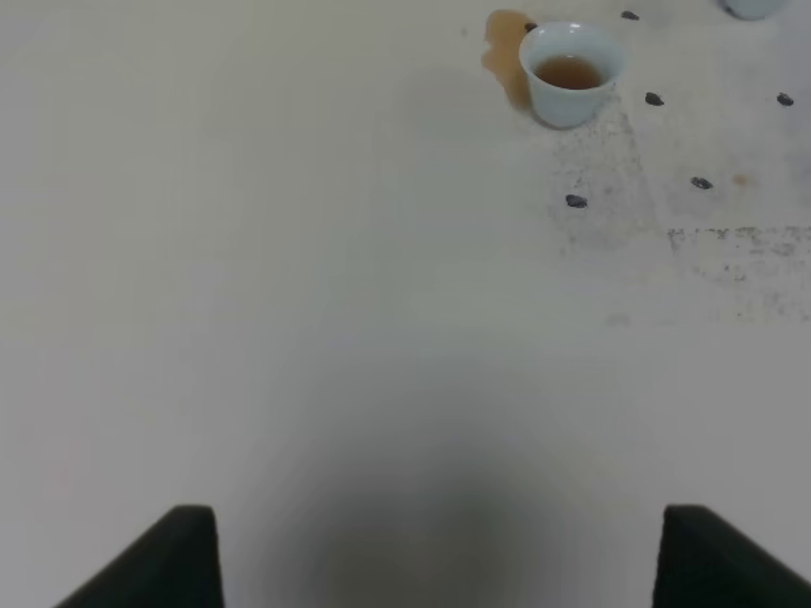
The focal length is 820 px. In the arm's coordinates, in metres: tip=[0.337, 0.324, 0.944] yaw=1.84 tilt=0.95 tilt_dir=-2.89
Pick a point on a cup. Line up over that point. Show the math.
Cup: at (571, 71)
Going straight down, the gripper lands: below the image
Gap right in the image ~ 0.088 m
Gap up in the image ~ 0.330 m
Image right, in the arm's axes = (cos(yaw), sin(yaw)) = (cos(1.84), sin(1.84)) = (-0.266, 0.964)
Image up, in the arm's axes = (-sin(yaw), cos(yaw)) = (-0.964, -0.266)
Move = gap right * image right + gap up * image up = 0.088 * (-0.266, 0.964) + 0.330 * (-0.964, -0.266) = (-0.342, -0.003) m
Goal = tip + move = (0.337, 0.324) + (-0.342, -0.003) = (-0.005, 0.321) m
Length of the move = sqrt((-0.342)**2 + (-0.003)**2) = 0.342 m
Lined up to begin with (within 0.02 m)? 0.342 >= 0.02, so no
